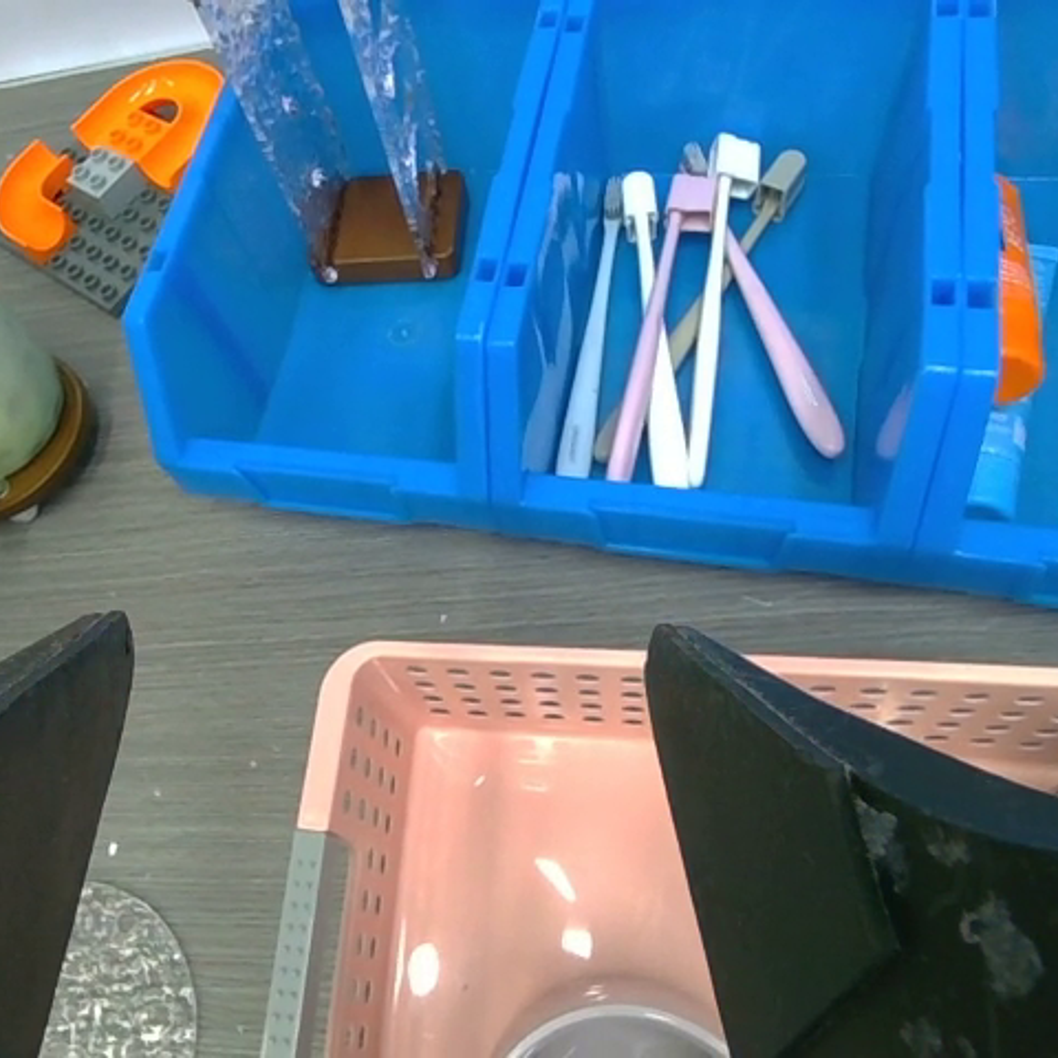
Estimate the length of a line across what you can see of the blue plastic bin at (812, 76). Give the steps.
Actual span ≈ 15.3 cm
Edges: (501, 288), (962, 288)
Span in the image = 962 − 501 = 461 px
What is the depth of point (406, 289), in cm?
50.0
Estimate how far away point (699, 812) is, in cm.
12.2
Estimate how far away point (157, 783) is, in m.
0.417
